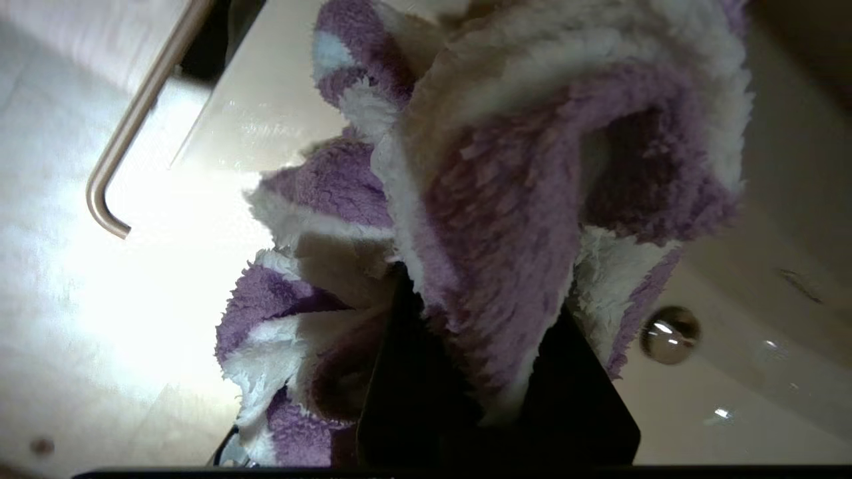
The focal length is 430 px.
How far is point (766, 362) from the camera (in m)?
0.52
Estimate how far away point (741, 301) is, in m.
0.49
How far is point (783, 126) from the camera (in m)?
0.33
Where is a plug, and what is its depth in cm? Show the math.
Pixel: (669, 334)
Edges: (654, 360), (687, 308)
Apparent size = sqrt((687 - 654)^2 + (360 - 308)^2) = 62 px
Actual size ≈ 6.9 cm
Distance = focal length * actual size / apparent size = 430 * 6.9 / 62 = 47.9 cm
